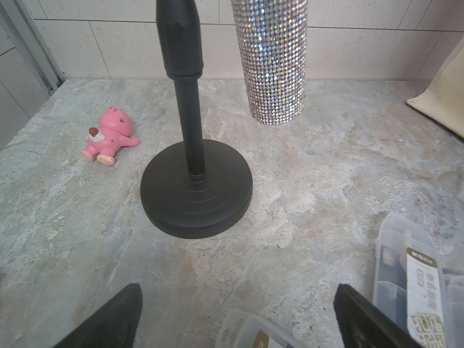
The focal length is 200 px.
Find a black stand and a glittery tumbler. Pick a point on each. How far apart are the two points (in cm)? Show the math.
Black stand: pixel (195, 193), depth ~ 19.2 cm
Glittery tumbler: pixel (270, 6), depth ~ 9.7 cm
Offset in the image plane ~ 10.8 cm
Depth offset = 19.2 - 9.7 = 9.5 cm
Total distance = sqrt(offset in the image plane**2 + depth offset**2) = sqrt(10.8**2 + 9.5**2) = 14.4 cm
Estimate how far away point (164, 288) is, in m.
0.15
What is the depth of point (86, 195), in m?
0.20
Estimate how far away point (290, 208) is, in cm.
20.4
